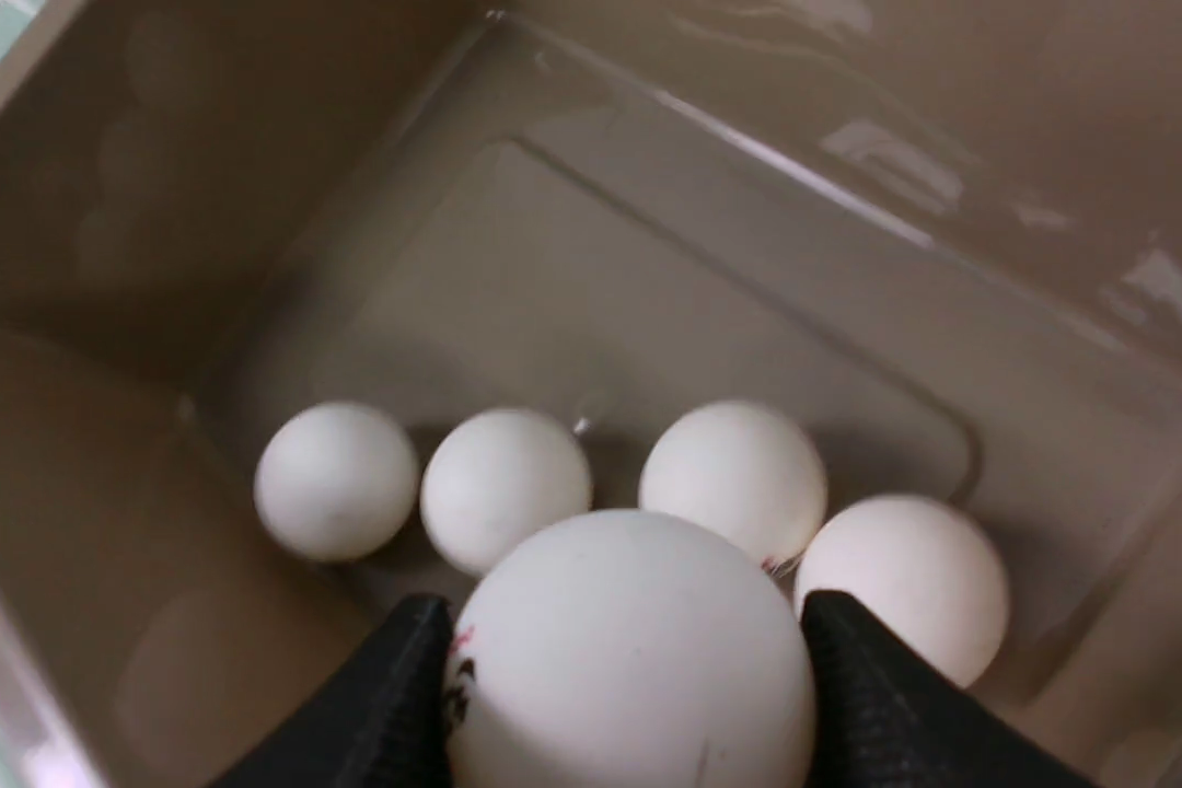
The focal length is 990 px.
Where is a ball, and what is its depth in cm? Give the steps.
Position in the image: (630, 674)
Edges: (454, 649), (804, 649)
Apparent size = 804 - 454 = 350 px
Real size ≈ 3.7 cm
Distance = focal length * real size / apparent size = 990 * 3.7 / 350 = 10.5 cm
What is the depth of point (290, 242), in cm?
32.3
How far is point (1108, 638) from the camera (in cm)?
22.1
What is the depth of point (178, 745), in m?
0.19
